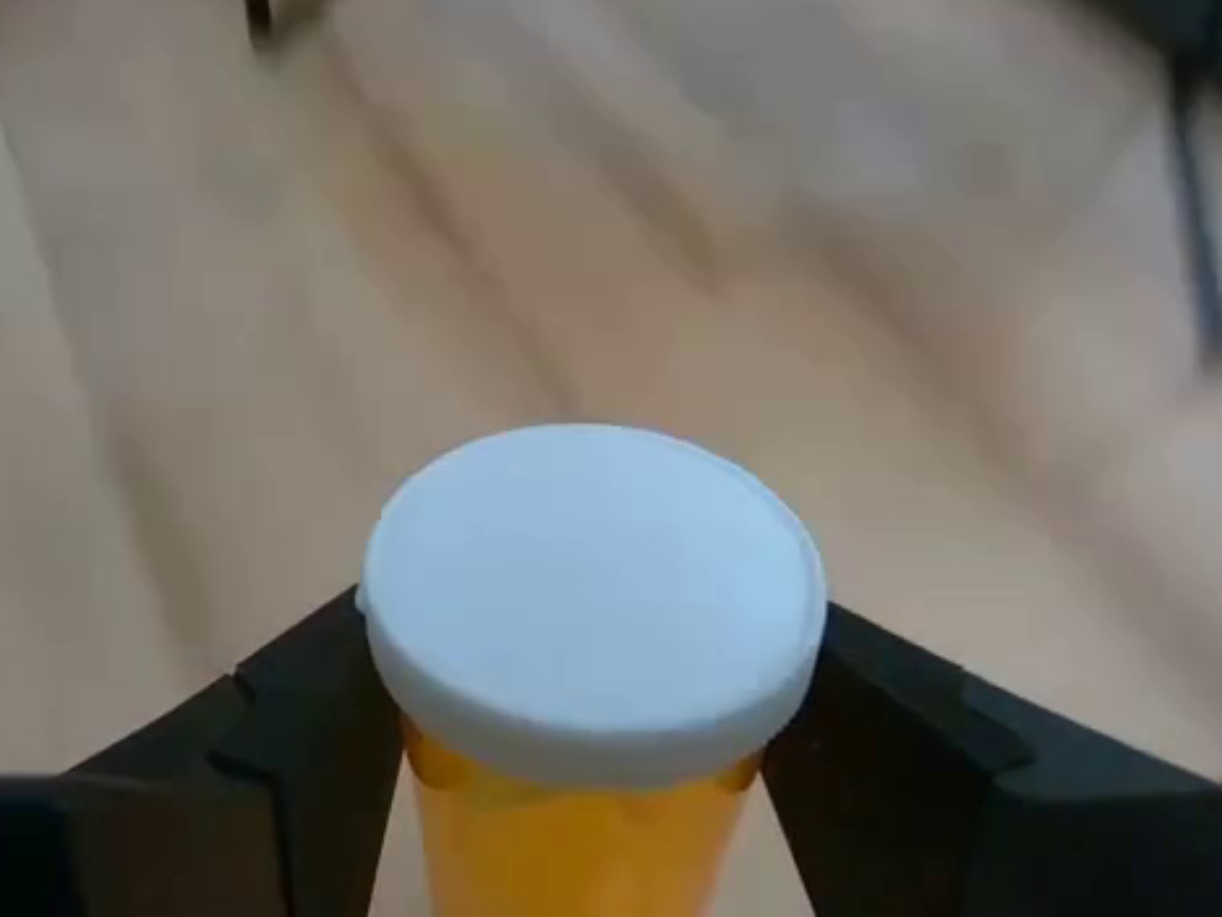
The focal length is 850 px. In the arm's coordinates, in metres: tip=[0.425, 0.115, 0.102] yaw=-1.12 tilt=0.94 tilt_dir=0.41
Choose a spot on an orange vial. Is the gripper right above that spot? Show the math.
Orange vial: at (591, 680)
Going straight down, the gripper lands at: (581, 591)
Error right in the picture ≈ -0.003 m
Error up in the picture ≈ -0.021 m
Picture right, in the arm's axes = (cos(yaw), sin(yaw)) = (cos(-1.12), sin(-1.12)) = (0.436, -0.900)
Picture up, in the arm's axes = (-sin(yaw), cos(yaw)) = (0.900, 0.436)
Move = error right × picture right + error up × picture up = -0.003 × (0.436, -0.900) + (-0.021) × (0.900, 0.436) = (-0.020, -0.006) m
Goal = tip + move = (0.425, 0.115) + (-0.020, -0.006) = (0.405, 0.109) m
Length of the move = √((-0.020)² + (-0.006)²) = 0.021 m
Lined up (within 0.02 m)? 0.021 ≥ 0.02, so no
